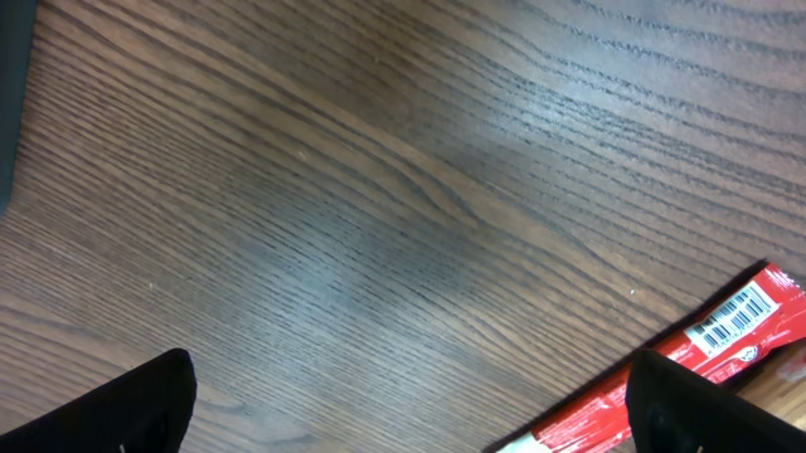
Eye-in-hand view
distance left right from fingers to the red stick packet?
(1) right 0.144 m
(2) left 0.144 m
(1)
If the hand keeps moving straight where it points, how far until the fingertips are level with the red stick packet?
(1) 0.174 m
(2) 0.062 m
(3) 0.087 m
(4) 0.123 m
(2)
